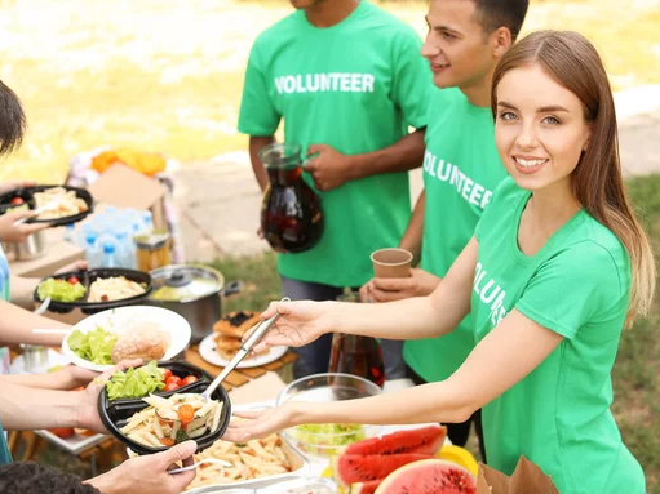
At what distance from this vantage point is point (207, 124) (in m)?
10.8

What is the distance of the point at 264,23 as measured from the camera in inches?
584

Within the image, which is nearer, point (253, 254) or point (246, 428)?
point (246, 428)

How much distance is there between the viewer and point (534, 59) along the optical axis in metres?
2.36

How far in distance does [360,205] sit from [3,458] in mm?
2412

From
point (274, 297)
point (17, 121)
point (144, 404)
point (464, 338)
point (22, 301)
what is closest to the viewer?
point (17, 121)

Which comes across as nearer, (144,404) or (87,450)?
(144,404)

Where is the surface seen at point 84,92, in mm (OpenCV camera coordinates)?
(-3557, -2247, 12132)

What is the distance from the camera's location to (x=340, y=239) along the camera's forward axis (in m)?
4.46

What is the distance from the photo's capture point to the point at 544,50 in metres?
2.36

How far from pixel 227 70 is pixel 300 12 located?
28.4 feet

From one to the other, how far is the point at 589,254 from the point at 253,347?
117cm

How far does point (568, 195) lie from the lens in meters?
2.47

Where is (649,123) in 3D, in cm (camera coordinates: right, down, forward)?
(394, -153, 1023)

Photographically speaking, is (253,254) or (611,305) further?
(253,254)

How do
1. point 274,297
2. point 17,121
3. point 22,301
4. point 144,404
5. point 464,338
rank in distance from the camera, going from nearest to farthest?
point 17,121, point 144,404, point 464,338, point 22,301, point 274,297

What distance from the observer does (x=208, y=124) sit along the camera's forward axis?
35.6 feet

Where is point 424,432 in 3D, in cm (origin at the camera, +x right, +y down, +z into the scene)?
(33, 66, 294)

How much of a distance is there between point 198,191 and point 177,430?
6.62m

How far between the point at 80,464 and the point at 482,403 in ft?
10.8

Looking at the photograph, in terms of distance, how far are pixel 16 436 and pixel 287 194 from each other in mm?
2041

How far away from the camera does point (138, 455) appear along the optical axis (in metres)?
2.47

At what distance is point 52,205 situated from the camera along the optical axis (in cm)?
424
